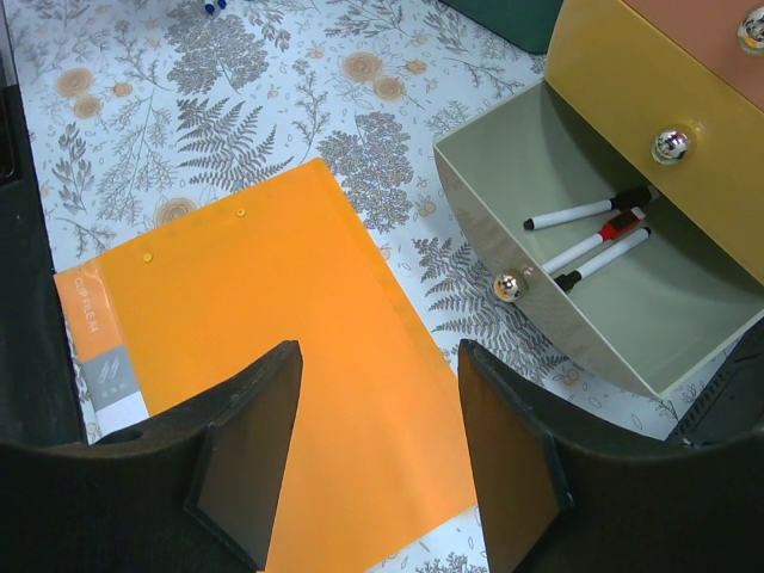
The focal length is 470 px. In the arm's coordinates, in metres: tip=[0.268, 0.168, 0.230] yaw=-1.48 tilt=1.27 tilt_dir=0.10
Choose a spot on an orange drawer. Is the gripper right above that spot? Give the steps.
Orange drawer: pixel (704, 26)
Spot straight below the gripper: (390, 430)
Offset right in the image: about 0.158 m
Offset up in the image: about 0.165 m
Image right, in the arm's axes = (cos(yaw), sin(yaw)) = (cos(-1.48), sin(-1.48)) = (0.091, -0.996)
Image up, in the arm's axes = (-sin(yaw), cos(yaw)) = (0.996, 0.091)
Move = offset right * image right + offset up * image up = 0.158 * (0.091, -0.996) + 0.165 * (0.996, 0.091) = (0.179, -0.142) m
Goal = tip + move = (0.268, 0.168) + (0.179, -0.142) = (0.447, 0.026) m
Distance to move = sqrt(0.179^2 + (-0.142)^2) = 0.228 m
Lined up (within 0.02 m)? 0.228 >= 0.02, so no
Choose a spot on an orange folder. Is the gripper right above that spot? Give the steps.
Orange folder: pixel (277, 263)
Spot straight below the gripper: (390, 430)
Offset right in the image: about -0.093 m
Offset up in the image: about 0.134 m
Image right, in the arm's axes = (cos(yaw), sin(yaw)) = (cos(-1.48), sin(-1.48)) = (0.091, -0.996)
Image up, in the arm's axes = (-sin(yaw), cos(yaw)) = (0.996, 0.091)
Move = offset right * image right + offset up * image up = -0.093 * (0.091, -0.996) + 0.134 * (0.996, 0.091) = (0.125, 0.105) m
Goal = tip + move = (0.268, 0.168) + (0.125, 0.105) = (0.393, 0.273) m
Distance to move = sqrt(0.125^2 + 0.105^2) = 0.163 m
Lined up (within 0.02 m)? 0.163 >= 0.02, so no
